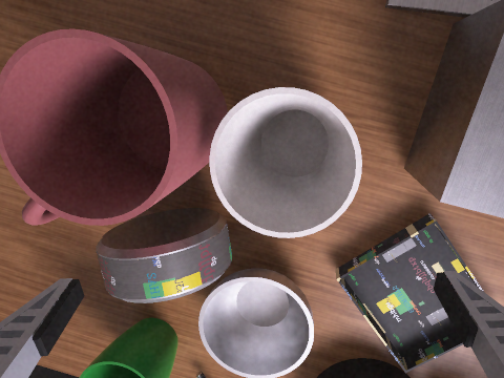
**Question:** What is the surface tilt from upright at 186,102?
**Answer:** 0 degrees

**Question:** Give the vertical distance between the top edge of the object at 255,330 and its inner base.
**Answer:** 0.035 m

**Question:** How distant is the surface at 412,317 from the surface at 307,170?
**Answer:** 0.144 m

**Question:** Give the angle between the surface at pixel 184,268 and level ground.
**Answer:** 35 degrees

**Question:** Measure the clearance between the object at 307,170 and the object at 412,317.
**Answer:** 0.069 m

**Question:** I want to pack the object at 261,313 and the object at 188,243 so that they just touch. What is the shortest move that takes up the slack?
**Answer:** 0.011 m

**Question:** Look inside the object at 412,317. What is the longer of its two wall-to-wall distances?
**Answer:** 0.092 m

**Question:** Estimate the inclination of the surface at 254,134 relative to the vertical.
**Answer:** 8 degrees

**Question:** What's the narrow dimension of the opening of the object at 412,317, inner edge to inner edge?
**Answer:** 0.079 m

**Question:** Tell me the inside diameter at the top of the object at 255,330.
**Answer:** 0.078 m

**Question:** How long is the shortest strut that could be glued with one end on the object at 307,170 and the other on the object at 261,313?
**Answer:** 0.058 m

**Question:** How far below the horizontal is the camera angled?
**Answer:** 72 degrees

